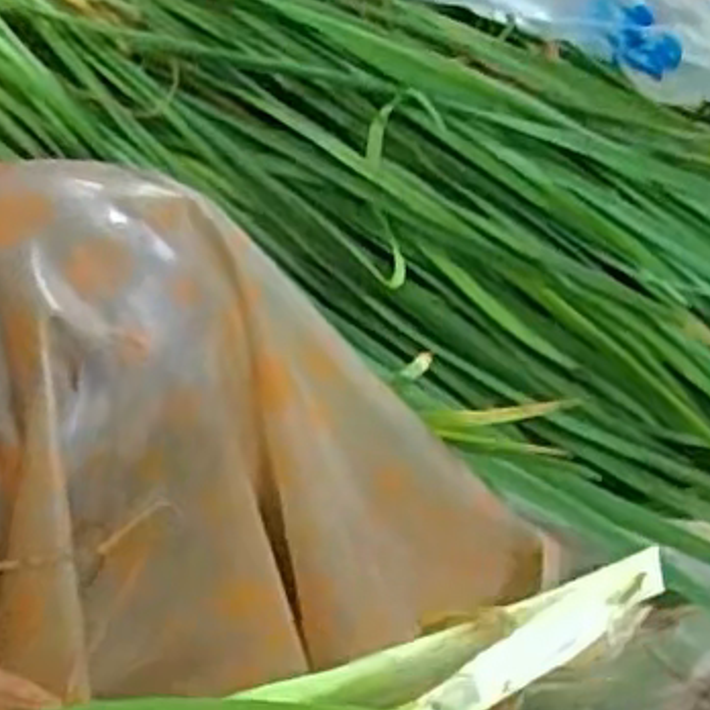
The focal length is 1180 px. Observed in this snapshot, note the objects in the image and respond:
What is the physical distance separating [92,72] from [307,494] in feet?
0.867

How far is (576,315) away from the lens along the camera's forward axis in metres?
0.463

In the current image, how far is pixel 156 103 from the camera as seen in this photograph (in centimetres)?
51.4

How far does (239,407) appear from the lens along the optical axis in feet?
0.996

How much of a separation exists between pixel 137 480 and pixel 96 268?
51 mm

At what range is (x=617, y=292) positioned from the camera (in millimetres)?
461

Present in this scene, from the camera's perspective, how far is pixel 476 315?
0.469 metres

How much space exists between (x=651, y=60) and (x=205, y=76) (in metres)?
0.204

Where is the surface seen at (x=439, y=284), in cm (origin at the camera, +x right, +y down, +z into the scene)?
(3.4, -2.8, 47.4)

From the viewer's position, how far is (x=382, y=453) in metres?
0.390

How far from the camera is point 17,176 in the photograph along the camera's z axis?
28.8 cm

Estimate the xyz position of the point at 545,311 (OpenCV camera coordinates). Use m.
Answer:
(0.075, -0.017, 0.466)

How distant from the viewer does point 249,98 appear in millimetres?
503

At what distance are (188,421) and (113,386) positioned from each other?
2.2 centimetres

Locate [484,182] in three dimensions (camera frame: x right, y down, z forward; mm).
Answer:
(53, -71, 485)

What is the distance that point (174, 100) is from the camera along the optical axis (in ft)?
1.679
